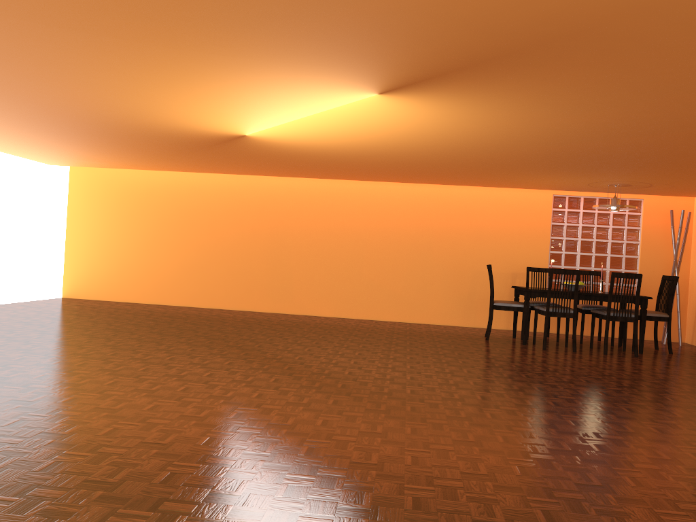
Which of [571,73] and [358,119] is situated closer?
[571,73]

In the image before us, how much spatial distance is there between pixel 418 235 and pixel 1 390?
17.6 feet

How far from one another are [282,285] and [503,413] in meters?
4.89

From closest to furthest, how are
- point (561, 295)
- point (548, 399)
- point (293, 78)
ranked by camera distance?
point (293, 78) < point (548, 399) < point (561, 295)

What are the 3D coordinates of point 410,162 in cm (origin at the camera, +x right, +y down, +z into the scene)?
(59, -93, 567)

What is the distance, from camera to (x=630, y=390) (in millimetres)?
4104

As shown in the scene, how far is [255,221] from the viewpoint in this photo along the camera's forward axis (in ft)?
25.7

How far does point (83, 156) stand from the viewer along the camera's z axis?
21.9 feet

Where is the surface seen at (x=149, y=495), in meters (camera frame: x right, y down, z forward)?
(-0.63, 0.74, 1.90)

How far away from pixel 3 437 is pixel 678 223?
7391 millimetres

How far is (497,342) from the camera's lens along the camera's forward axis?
625 centimetres

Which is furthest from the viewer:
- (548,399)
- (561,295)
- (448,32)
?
(561,295)

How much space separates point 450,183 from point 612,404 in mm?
3877

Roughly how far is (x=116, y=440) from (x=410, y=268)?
18.2ft

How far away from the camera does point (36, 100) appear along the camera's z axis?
4.07m

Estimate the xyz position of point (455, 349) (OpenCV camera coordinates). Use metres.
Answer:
(1.00, 0.81, 5.57)

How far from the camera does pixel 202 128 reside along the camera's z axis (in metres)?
4.70

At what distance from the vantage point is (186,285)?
793 cm

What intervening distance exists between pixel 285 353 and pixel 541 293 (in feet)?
9.31

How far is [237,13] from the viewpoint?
2356 mm

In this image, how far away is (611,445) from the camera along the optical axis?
2.77 m

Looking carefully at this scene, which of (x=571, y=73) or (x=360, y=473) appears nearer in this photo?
(x=360, y=473)

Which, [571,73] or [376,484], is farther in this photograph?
[571,73]
